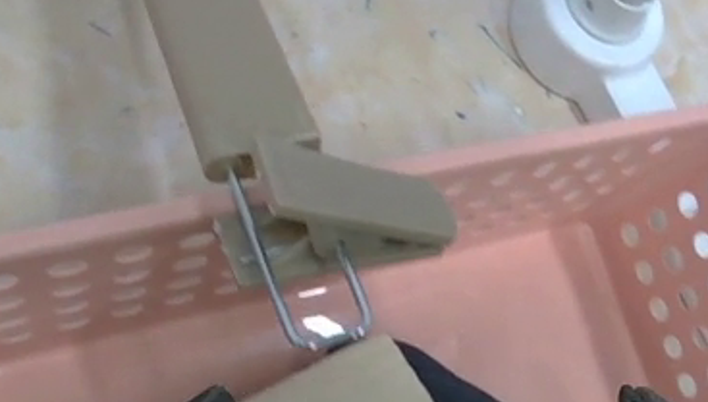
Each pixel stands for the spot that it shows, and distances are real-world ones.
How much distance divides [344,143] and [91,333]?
0.364ft

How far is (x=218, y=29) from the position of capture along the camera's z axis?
0.689ft

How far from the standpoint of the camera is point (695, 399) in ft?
0.92

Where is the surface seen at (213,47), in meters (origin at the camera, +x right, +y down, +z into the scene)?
(-0.033, -0.036, 0.206)

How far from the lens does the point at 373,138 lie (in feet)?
1.02

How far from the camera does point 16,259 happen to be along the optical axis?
0.18 metres

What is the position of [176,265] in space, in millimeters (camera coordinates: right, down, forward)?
(-45, 17, 220)

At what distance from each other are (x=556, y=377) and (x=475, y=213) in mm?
77

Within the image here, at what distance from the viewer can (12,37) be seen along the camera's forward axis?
0.29 m

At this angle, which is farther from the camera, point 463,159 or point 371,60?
point 371,60

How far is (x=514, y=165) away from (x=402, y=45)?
0.373 feet

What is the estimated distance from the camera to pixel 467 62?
0.34 m

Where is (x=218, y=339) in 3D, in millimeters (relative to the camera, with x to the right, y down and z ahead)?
(-42, 44, 267)

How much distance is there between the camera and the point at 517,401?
0.941 ft

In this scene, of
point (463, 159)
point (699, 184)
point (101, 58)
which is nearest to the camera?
point (463, 159)

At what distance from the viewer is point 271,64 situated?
20.5cm

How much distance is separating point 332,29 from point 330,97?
0.03 meters

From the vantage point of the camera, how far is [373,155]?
309mm

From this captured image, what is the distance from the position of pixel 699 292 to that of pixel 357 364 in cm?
12.8

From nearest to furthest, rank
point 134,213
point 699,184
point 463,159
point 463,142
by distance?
point 134,213, point 463,159, point 699,184, point 463,142

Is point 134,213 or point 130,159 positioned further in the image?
point 130,159

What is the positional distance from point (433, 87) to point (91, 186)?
0.13m

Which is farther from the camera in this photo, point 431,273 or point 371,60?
point 371,60
